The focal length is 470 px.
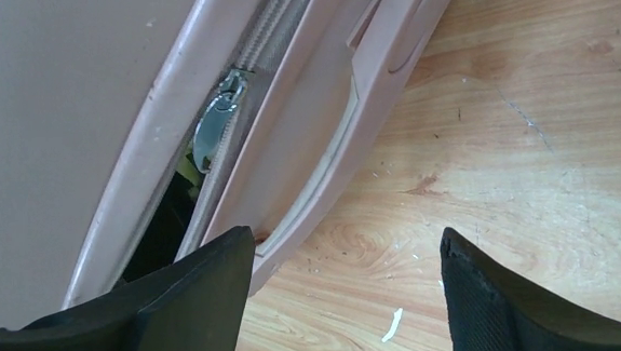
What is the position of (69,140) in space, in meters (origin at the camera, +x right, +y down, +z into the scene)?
(-0.074, -0.011, 0.152)

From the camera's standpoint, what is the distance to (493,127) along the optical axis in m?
0.218

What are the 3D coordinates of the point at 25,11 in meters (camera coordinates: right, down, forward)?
(-0.069, -0.040, 0.122)

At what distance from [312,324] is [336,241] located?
8.2 centimetres

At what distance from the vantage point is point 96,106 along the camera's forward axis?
14.7cm

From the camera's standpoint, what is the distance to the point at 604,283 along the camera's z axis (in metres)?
0.191

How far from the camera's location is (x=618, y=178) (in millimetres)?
180

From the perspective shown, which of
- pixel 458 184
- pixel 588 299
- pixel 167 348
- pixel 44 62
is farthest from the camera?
pixel 458 184

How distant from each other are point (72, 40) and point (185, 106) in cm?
3.7

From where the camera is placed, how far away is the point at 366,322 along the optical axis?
0.314 m

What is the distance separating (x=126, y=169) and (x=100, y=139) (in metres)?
0.014

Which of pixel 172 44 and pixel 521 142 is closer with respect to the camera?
pixel 172 44

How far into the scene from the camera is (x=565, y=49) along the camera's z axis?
187 mm

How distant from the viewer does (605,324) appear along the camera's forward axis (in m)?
0.070

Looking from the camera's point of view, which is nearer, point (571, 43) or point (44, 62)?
point (44, 62)

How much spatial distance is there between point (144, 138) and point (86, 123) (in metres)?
0.017

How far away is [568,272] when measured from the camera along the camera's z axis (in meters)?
0.203

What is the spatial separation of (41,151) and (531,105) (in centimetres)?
19.1

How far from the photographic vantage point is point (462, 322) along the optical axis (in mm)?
112

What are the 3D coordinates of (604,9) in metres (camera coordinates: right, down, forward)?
(0.117, -0.067, 0.173)

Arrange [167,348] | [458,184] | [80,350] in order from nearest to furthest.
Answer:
[80,350] → [167,348] → [458,184]

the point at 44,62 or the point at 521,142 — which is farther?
the point at 521,142
